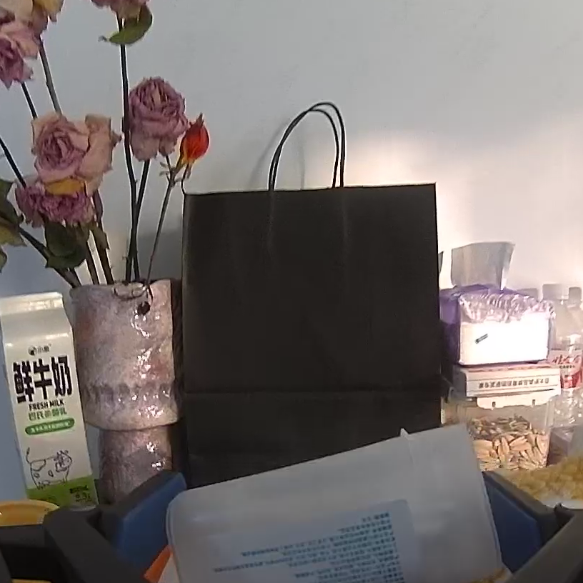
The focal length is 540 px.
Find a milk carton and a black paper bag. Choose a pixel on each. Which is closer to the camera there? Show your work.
Milk carton: pixel (34, 324), depth ≈ 45.8 cm
Black paper bag: pixel (312, 343), depth ≈ 51.4 cm
Depths: 45.8 < 51.4
Closer: milk carton
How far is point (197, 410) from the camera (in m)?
0.520
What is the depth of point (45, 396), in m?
0.459
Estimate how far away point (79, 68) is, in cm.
57.2
